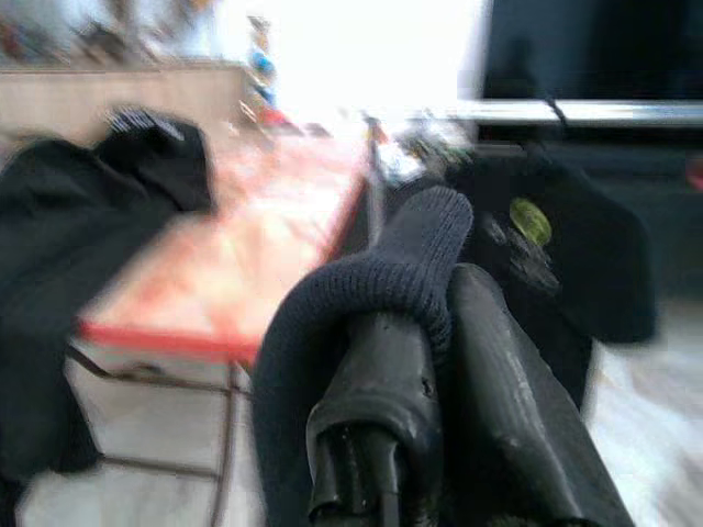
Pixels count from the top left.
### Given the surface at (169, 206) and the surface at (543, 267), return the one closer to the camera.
Between the surface at (169, 206) and the surface at (543, 267), the one more in the foreground is the surface at (169, 206).

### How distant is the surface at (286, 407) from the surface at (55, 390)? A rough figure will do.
Measured point to point, the surface at (55, 390) and the surface at (286, 407) are 0.32 m apart.

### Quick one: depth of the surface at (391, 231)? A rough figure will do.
The camera is separated from the surface at (391, 231) by 0.09 m.

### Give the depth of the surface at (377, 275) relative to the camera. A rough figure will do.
The surface at (377, 275) is at a depth of 0.07 m.

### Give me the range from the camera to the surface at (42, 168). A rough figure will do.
From the viewpoint of this photo, the surface at (42, 168) is 0.42 m away.

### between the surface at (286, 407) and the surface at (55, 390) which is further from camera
Checking the surface at (286, 407) against the surface at (55, 390), the farther from the camera turns out to be the surface at (55, 390).

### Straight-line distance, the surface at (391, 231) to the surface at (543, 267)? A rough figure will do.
The distance separating the surface at (391, 231) and the surface at (543, 267) is roughly 0.78 m.

